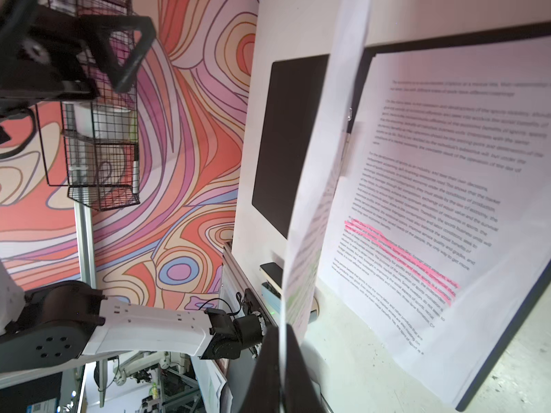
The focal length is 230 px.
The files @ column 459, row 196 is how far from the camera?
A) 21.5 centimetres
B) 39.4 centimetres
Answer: A
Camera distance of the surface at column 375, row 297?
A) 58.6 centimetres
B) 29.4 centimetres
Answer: B
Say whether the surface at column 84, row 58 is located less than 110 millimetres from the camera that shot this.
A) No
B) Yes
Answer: A
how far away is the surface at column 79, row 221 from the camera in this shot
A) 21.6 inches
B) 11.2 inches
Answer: A
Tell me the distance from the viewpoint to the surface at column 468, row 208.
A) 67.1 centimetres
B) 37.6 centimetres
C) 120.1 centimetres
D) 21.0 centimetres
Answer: D
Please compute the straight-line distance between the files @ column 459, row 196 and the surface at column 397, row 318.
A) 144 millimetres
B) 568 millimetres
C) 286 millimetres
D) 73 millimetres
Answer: A
